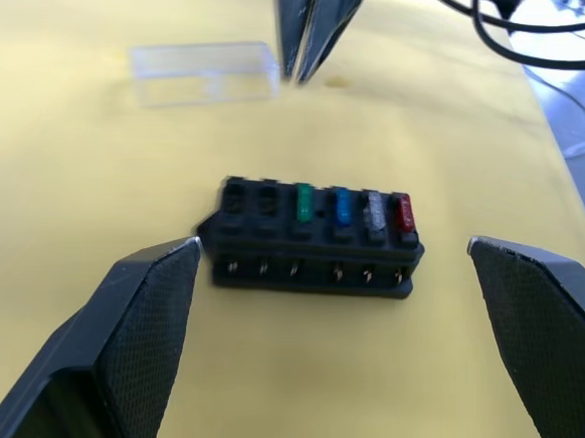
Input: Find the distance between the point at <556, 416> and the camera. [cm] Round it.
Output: 7 centimeters.
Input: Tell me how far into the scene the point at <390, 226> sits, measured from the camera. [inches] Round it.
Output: 7 inches.
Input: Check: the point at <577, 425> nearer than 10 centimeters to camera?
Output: Yes.
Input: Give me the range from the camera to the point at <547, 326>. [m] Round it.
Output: 0.07 meters.
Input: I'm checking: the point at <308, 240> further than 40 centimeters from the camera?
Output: No.
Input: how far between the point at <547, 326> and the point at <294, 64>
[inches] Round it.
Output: 4 inches.
